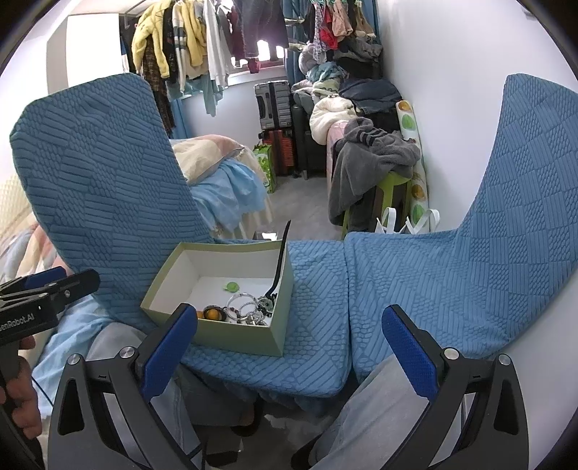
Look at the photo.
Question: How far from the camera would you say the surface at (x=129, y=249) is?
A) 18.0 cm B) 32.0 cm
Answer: B

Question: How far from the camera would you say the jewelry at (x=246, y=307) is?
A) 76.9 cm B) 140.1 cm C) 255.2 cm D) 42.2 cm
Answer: D

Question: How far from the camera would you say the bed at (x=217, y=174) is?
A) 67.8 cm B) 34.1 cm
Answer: A

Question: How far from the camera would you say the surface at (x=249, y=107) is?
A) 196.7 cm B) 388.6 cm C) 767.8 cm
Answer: A

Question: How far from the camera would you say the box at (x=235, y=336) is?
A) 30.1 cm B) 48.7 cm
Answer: A

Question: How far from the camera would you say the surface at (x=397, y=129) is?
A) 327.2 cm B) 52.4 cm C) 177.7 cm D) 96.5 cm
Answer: D

